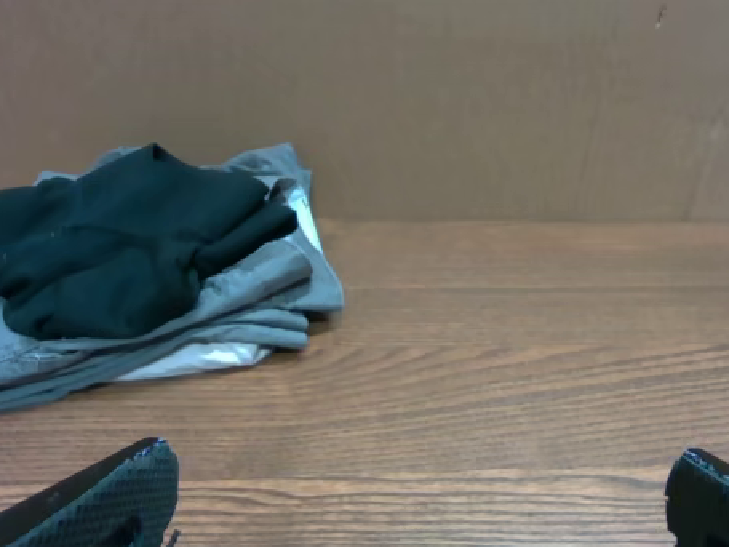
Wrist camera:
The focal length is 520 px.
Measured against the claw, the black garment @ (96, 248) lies left.
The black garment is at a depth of 354mm.
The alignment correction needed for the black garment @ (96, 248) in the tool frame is 227mm left and 62mm down.
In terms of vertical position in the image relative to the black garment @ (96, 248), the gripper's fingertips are further down.
